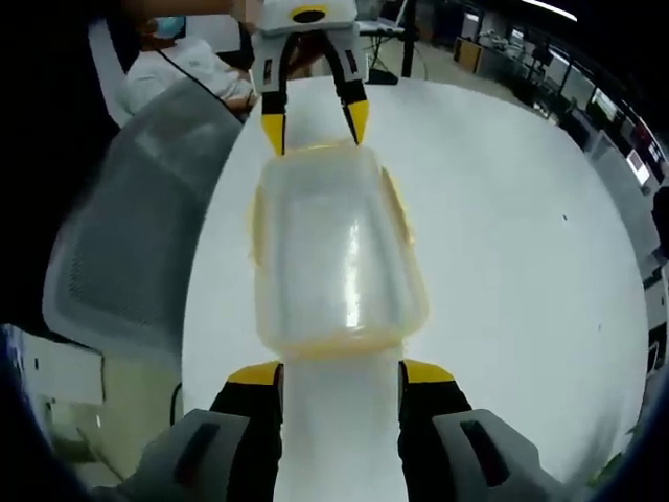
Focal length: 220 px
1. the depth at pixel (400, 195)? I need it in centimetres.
25.3 cm
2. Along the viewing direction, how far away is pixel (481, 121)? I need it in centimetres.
34.8 cm
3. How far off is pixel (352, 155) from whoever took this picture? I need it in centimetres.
28.5 cm
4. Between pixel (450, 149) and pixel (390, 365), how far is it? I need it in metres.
0.327 m
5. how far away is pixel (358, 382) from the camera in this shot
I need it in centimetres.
17.0 cm
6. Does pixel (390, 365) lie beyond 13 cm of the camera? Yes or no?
Yes
